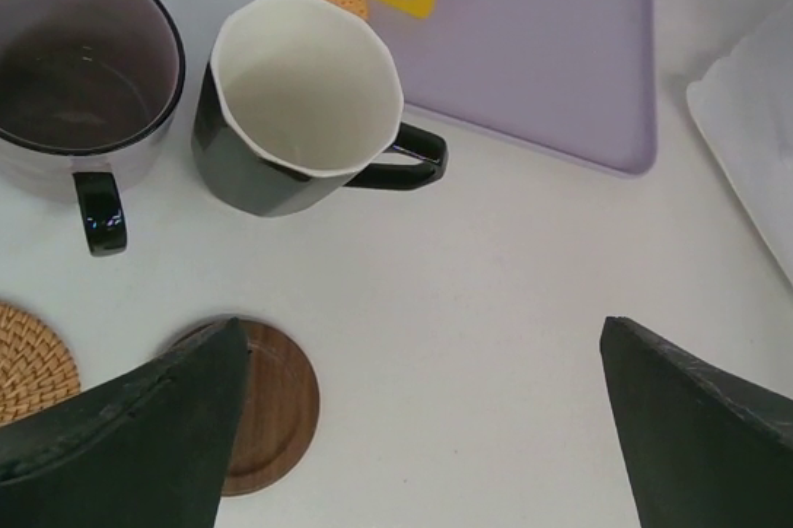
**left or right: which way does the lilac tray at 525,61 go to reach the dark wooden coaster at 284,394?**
Left.

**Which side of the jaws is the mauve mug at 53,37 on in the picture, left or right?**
Left.

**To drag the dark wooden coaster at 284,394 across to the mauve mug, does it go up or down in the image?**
Up.

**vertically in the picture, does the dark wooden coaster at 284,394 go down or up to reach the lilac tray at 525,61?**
Up.

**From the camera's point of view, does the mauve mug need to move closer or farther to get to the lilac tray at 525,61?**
Farther.

